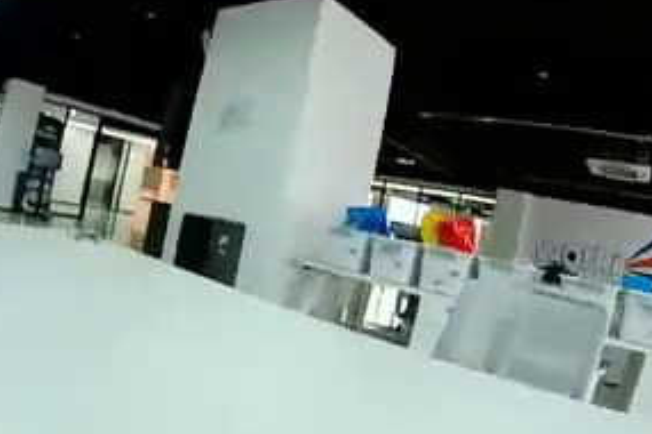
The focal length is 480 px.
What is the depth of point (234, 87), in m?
3.295
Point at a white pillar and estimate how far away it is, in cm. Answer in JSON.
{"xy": [282, 142], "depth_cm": 295.9}
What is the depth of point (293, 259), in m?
3.026
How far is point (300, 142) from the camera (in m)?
2.938
